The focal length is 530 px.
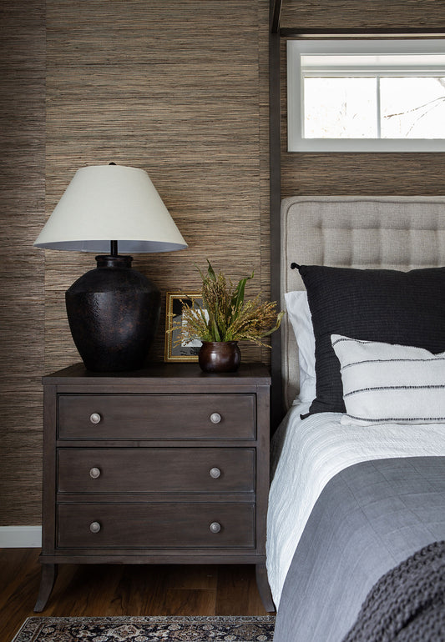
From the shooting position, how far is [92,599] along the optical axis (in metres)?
1.83

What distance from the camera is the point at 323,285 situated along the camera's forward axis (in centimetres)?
184

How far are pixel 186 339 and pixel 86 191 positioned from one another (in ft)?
2.30

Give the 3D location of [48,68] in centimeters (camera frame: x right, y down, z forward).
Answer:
(-75, -109, 230)

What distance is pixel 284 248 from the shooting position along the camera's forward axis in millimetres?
2170

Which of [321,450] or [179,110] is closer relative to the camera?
[321,450]

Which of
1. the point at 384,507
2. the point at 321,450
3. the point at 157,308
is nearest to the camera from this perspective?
the point at 384,507

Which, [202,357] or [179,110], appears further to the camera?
[179,110]

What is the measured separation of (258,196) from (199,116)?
0.43 m

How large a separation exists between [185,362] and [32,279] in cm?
76

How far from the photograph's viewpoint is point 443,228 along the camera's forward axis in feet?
7.10

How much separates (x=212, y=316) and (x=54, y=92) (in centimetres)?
125

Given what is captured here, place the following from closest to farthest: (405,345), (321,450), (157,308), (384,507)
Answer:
(384,507) → (321,450) → (405,345) → (157,308)

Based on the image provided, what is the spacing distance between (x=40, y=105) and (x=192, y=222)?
833 mm

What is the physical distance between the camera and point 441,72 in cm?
240

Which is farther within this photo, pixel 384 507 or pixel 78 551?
pixel 78 551

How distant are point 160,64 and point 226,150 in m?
0.47

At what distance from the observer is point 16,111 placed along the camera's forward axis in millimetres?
2305

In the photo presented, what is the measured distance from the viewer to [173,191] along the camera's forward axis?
2305 millimetres

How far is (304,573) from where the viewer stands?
112 cm

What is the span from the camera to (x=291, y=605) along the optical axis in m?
1.13

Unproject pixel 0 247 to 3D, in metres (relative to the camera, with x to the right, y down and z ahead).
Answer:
(-0.97, -0.32, 2.31)

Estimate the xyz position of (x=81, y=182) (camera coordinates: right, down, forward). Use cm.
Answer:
(-50, -49, 188)
